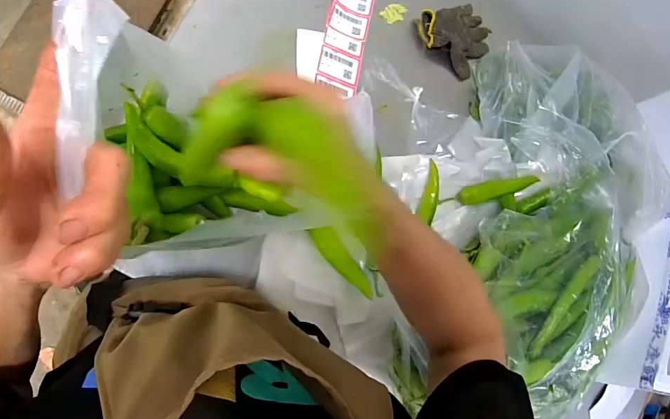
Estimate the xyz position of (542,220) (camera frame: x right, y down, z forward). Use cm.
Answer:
(31.4, 2.9, 59.4)

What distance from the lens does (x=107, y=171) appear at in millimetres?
160

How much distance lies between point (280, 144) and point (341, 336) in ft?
1.373

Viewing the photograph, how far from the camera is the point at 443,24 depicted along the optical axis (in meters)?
0.710

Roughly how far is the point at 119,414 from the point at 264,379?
0.101 m

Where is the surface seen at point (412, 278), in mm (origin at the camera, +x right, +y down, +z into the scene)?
(67, 59, 360)

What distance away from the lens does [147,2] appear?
2.817ft

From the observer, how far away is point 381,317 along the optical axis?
0.652 m

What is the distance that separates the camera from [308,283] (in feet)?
1.939

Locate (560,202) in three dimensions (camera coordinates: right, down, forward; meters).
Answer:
(0.346, 0.005, 0.589)

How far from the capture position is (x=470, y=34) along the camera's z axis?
75.6 cm

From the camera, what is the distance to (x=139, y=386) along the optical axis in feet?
0.726

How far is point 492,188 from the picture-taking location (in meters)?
0.703

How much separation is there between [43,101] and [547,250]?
623mm

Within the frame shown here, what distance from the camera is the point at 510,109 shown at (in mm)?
720
